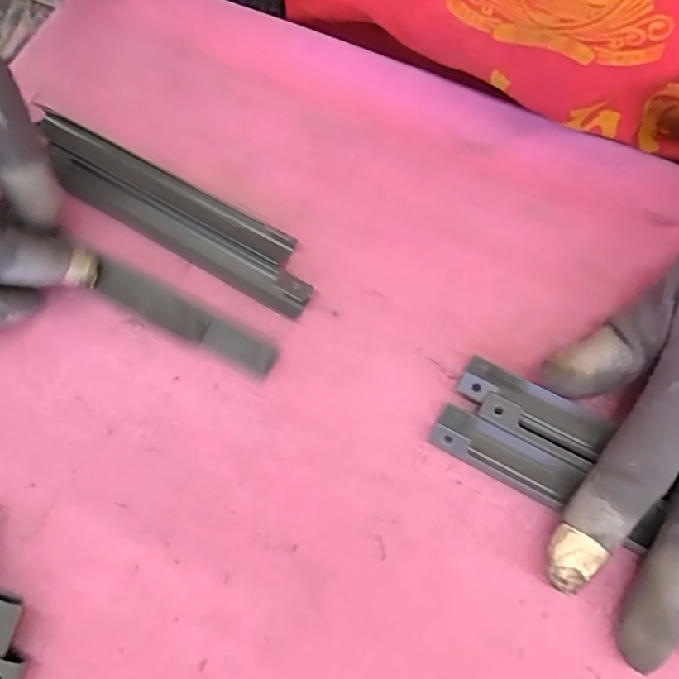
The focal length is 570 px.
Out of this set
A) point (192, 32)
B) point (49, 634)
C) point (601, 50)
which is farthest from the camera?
point (192, 32)

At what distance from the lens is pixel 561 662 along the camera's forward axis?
0.21 m

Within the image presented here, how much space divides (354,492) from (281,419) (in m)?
0.04

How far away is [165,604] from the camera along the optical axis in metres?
0.23

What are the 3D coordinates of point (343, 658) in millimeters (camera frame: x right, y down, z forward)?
(2, 113, 214)

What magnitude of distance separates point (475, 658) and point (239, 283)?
0.17m

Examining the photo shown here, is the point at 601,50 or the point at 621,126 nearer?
the point at 601,50

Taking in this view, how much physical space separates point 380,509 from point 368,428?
0.03 metres

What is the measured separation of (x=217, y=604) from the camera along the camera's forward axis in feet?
0.73

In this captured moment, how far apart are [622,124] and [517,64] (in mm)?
59

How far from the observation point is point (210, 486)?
233 mm

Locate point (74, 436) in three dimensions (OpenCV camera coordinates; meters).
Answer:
(-0.110, 0.039, 0.243)

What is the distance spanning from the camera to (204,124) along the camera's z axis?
0.27 m

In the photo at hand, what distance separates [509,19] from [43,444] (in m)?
0.25

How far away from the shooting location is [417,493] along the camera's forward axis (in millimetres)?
229

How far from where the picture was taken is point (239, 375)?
244 mm

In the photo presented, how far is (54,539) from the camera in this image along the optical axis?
0.762ft

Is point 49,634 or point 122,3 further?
point 122,3

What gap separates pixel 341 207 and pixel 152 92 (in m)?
0.12

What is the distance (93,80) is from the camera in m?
0.29

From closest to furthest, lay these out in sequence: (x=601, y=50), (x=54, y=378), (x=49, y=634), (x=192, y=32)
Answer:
(x=601, y=50)
(x=49, y=634)
(x=54, y=378)
(x=192, y=32)

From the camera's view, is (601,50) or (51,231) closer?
(601,50)

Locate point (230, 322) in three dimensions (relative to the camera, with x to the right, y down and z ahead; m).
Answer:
(-0.047, -0.008, 0.251)
